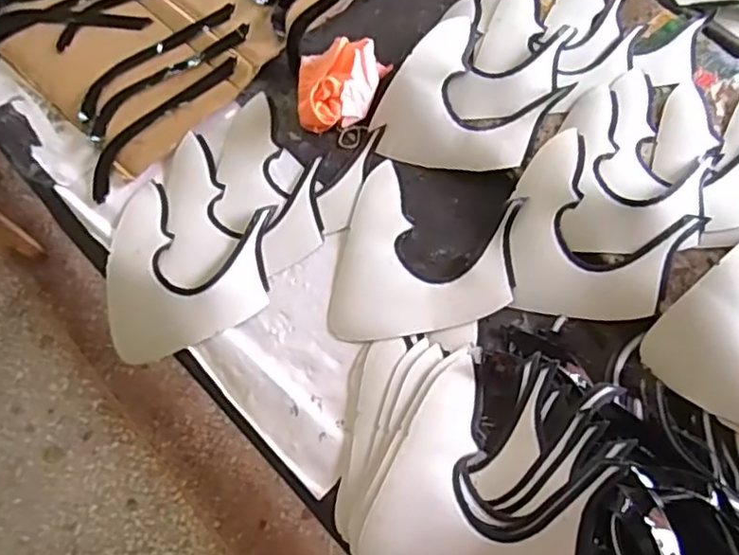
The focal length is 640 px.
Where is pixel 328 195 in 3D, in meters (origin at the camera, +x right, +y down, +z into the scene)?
(-0.043, -0.089, 0.702)

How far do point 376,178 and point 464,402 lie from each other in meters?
0.27

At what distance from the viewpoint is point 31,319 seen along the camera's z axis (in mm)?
1644

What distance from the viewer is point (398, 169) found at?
2.309 feet

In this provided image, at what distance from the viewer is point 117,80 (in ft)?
2.62

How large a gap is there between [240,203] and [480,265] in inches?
10.60

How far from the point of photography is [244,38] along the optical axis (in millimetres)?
782

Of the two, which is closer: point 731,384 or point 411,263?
point 731,384

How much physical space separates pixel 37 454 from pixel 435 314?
4.048 ft

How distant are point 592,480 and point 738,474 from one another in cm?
13.5

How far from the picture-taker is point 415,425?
22.49 inches

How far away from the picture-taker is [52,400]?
5.084ft

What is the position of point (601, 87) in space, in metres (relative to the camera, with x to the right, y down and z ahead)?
(0.256, -0.209, 0.684)

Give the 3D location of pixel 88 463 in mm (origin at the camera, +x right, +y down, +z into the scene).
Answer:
(-607, 404, 1462)

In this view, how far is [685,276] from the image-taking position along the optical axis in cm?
58.8

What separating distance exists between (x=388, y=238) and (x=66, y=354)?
1190mm

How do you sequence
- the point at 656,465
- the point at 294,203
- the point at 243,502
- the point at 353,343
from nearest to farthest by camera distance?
the point at 656,465, the point at 353,343, the point at 294,203, the point at 243,502

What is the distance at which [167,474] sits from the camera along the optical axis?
56.33 inches

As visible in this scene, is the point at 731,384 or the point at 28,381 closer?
the point at 731,384

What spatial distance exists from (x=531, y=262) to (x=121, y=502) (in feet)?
3.85

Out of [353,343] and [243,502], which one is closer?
[353,343]

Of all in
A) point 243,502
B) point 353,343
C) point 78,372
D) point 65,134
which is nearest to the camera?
point 353,343

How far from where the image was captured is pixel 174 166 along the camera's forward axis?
2.437 ft
